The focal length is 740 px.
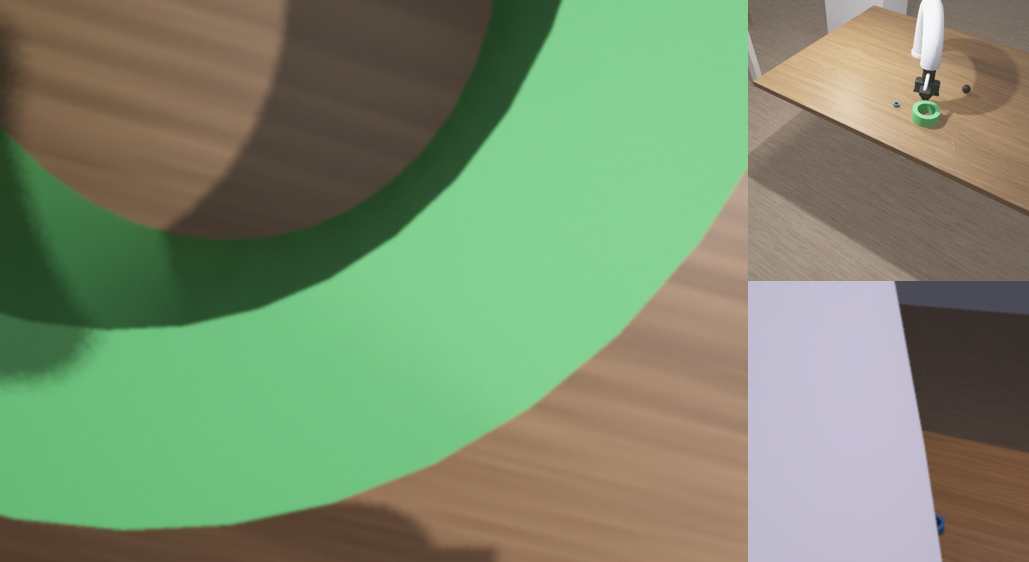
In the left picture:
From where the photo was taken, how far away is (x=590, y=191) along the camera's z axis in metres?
0.061

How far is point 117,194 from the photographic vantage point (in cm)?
11.0

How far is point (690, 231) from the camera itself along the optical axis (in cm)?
6.2

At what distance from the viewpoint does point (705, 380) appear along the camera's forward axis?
0.115 m

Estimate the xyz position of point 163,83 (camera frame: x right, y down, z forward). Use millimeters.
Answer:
(-29, -27, 106)

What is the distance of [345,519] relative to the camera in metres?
0.121

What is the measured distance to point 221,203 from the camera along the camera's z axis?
4.32 inches

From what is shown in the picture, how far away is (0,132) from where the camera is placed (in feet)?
0.348

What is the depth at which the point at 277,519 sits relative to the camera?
0.121 meters

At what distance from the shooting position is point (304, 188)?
0.358 feet
